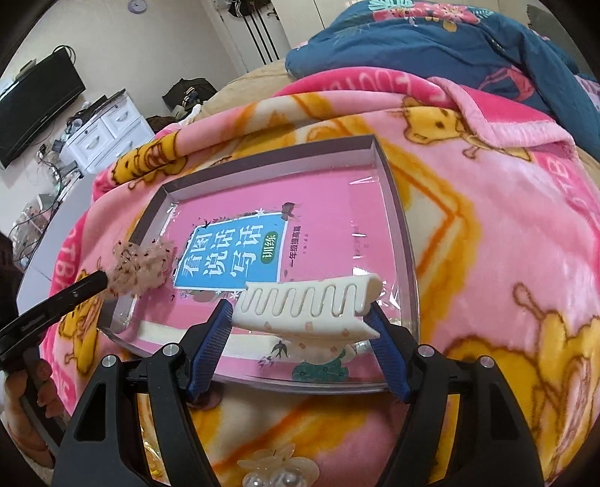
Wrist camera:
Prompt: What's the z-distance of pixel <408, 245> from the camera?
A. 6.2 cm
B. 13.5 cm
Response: B. 13.5 cm

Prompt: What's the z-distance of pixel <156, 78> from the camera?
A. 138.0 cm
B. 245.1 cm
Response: A. 138.0 cm

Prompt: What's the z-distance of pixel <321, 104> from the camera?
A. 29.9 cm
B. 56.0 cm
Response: A. 29.9 cm

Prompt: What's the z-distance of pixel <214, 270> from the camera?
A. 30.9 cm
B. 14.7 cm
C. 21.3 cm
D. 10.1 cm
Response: C. 21.3 cm

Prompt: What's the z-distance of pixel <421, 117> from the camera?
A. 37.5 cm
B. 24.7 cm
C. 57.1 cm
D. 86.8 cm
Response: B. 24.7 cm

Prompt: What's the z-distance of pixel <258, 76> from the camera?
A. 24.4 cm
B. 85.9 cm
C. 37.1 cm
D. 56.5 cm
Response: B. 85.9 cm

